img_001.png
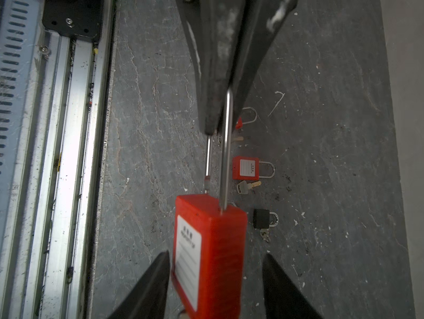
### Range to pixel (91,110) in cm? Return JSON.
{"estimate_cm": 27.7}

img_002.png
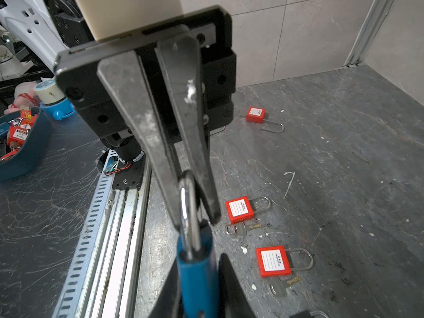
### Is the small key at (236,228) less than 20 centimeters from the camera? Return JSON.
{"estimate": false}

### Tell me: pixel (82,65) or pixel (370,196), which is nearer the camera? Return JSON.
{"estimate": "pixel (82,65)"}

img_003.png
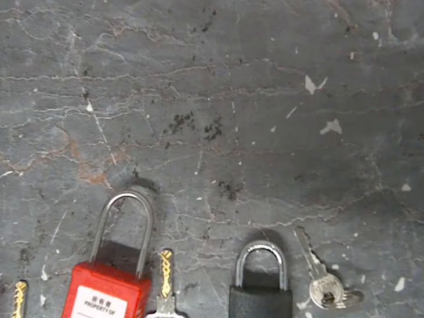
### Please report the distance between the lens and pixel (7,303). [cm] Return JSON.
{"estimate_cm": 22.6}

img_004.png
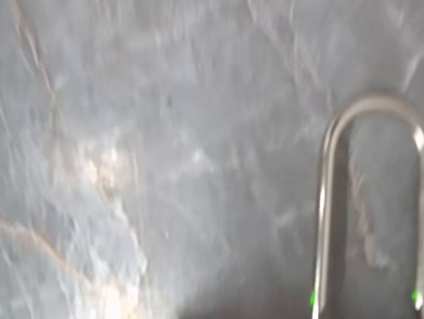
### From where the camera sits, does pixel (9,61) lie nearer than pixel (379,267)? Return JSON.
{"estimate": false}

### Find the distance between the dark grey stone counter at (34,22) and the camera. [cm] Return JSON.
{"estimate_cm": 13.0}

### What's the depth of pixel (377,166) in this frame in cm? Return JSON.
{"estimate_cm": 10.9}

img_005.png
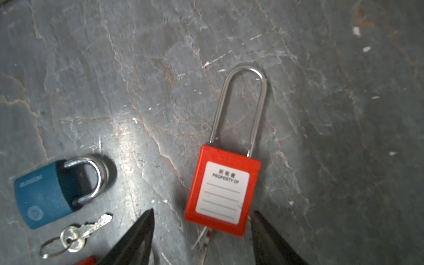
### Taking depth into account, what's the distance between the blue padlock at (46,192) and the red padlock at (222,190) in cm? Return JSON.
{"estimate_cm": 12.4}

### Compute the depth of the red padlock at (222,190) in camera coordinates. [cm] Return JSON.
{"estimate_cm": 9.6}

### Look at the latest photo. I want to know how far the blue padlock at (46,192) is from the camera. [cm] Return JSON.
{"estimate_cm": 10.5}

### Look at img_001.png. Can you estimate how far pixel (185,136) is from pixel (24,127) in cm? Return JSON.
{"estimate_cm": 21.8}

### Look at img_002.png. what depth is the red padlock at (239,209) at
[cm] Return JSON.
{"estimate_cm": 34.6}

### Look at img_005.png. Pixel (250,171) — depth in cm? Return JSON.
{"estimate_cm": 9.5}

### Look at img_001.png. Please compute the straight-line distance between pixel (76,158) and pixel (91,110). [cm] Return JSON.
{"estimate_cm": 7.0}

